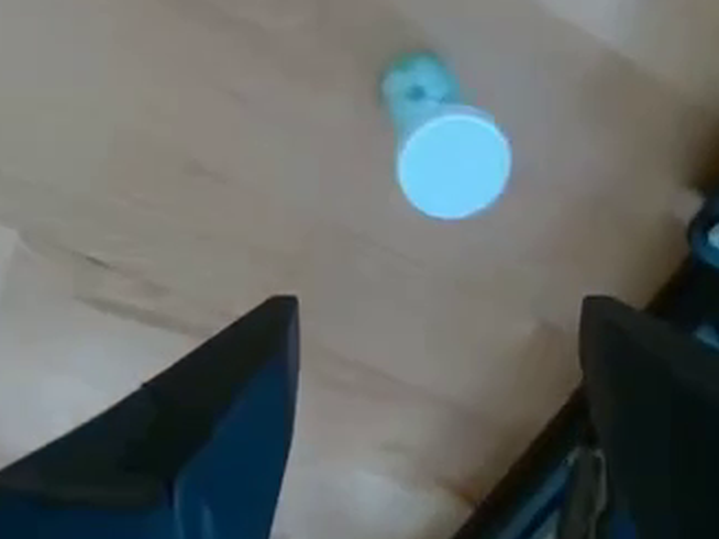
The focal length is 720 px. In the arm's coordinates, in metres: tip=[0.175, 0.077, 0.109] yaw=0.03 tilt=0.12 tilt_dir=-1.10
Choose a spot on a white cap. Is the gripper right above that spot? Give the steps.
White cap: pixel (456, 148)
Where the gripper would land: (422, 163)
Error right in the picture ≈ 0.008 m
Error up in the picture ≈ 0.004 m
Picture right, in the arm's axes = (cos(yaw), sin(yaw)) = (cos(0.03), sin(0.03)) = (1.000, 0.030)
Picture up, in the arm's axes = (-sin(yaw), cos(yaw)) = (-0.030, 1.000)
Move = error right × picture right + error up × picture up = 0.008 × (1.000, 0.030) + 0.004 × (-0.030, 1.000) = (0.008, 0.004) m
Target = tip + move = (0.175, 0.077) + (0.008, 0.004) = (0.183, 0.081) m
Distance to move = √(0.008² + 0.004²) = 0.009 m
Lined up (within 0.02 m)? 0.009 < 0.02, so yes
